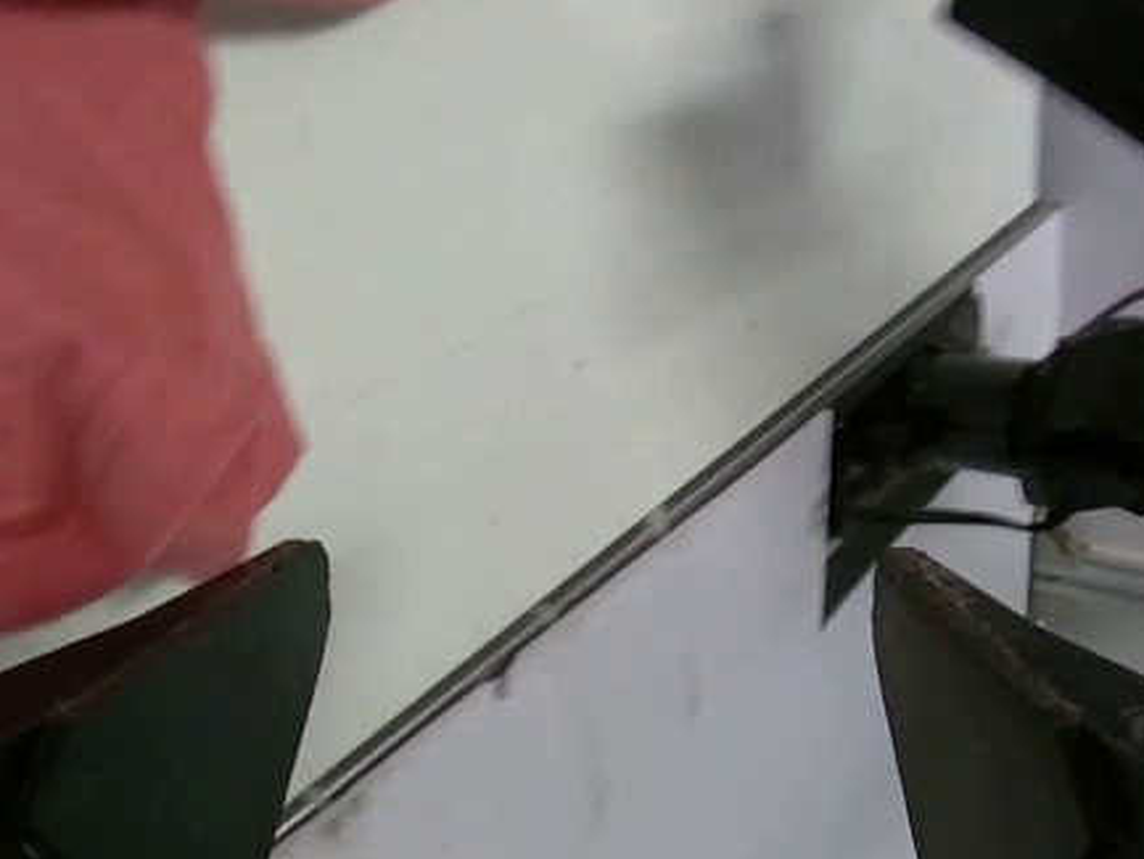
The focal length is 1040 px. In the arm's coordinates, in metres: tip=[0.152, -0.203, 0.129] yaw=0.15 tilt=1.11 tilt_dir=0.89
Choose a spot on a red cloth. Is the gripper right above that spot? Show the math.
Red cloth: pixel (51, 421)
Going straight down, the gripper lands at: (185, 469)
Gap right in the image ~ -0.024 m
Gap up in the image ~ 0.014 m
Image right, in the arm's axes = (cos(yaw), sin(yaw)) = (cos(0.15), sin(0.15)) = (0.989, 0.149)
Image up, in the arm's axes = (-sin(yaw), cos(yaw)) = (-0.149, 0.989)
Move = gap right * image right + gap up * image up = -0.024 * (0.989, 0.149) + 0.014 * (-0.149, 0.989) = (-0.026, 0.010) m
New position = tip + move = (0.152, -0.203) + (-0.026, 0.010) = (0.126, -0.193) m
Distance to move = sqrt((-0.026)**2 + 0.010**2) = 0.028 m
Lined up (within 0.02 m)? 0.028 >= 0.02, so no
